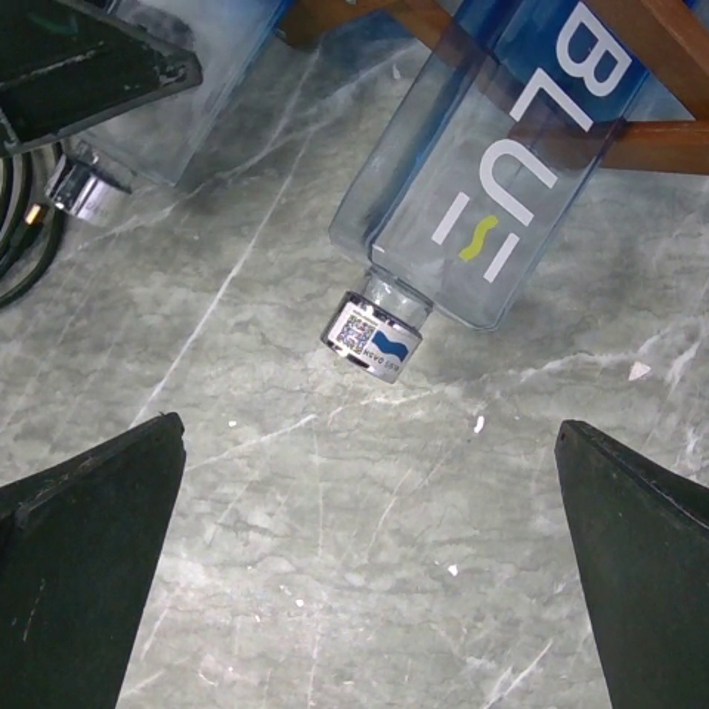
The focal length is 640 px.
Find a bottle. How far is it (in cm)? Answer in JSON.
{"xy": [507, 118], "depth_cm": 20.8}
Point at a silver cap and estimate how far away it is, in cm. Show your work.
Location: (368, 336)
Opposite edges: (334, 315), (408, 361)
Apparent size = sqrt((408 - 334)^2 + (361 - 315)^2) = 87 px
Real size: about 3.2 cm
Depth = focal length * real size / apparent size = 640 * 3.2 / 87 = 23.5 cm
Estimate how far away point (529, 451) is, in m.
0.292
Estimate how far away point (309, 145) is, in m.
0.344
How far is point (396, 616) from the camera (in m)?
0.300
